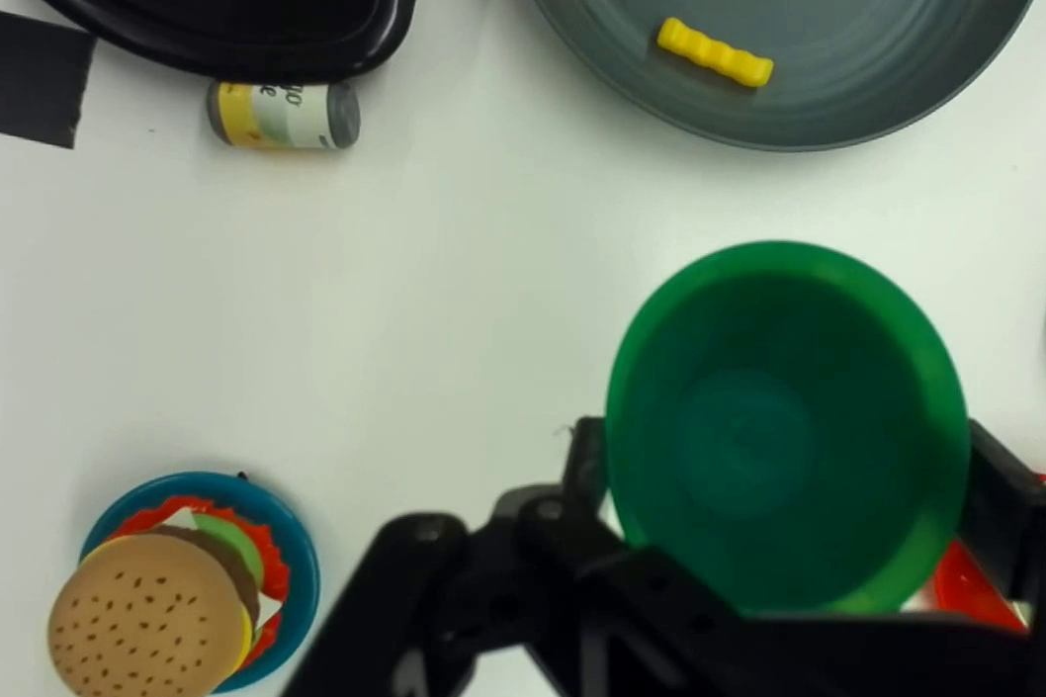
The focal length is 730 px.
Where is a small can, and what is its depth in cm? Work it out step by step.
Location: (284, 115)
Endpoints: (283, 86), (283, 150)
Size in pixels = 150 - 86 = 64 px
Real size: about 2.6 cm
Depth = focal length * real size / size in pixels = 730 * 2.6 / 64 = 29.7 cm
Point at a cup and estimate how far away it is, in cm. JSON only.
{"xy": [777, 426], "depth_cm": 18.6}
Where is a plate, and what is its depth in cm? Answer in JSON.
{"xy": [846, 94], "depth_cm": 33.8}
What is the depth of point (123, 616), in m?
0.255
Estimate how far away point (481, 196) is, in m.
0.328
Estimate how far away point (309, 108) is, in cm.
29.2
